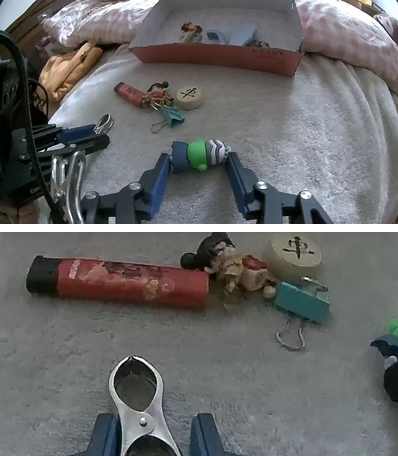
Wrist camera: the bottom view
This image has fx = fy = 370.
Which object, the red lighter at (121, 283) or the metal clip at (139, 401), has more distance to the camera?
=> The red lighter.
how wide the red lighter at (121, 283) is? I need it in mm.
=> 19 mm.
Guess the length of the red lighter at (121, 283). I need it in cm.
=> 8 cm.
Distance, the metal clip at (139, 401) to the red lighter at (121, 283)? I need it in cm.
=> 5 cm.
